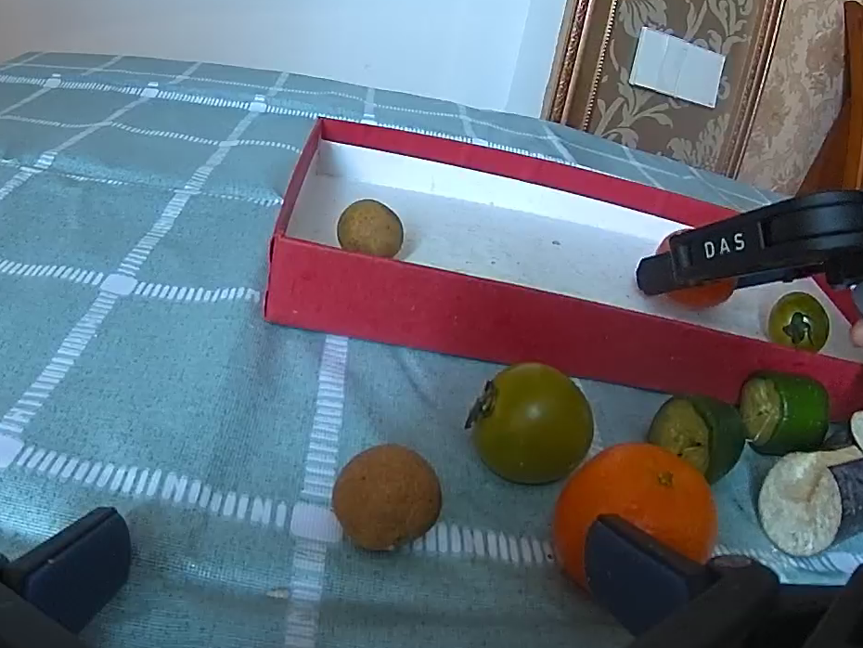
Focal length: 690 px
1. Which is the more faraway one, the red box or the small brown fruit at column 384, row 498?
the red box
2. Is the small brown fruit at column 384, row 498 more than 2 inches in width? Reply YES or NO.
NO
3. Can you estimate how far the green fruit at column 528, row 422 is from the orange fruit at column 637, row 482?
1.5 inches
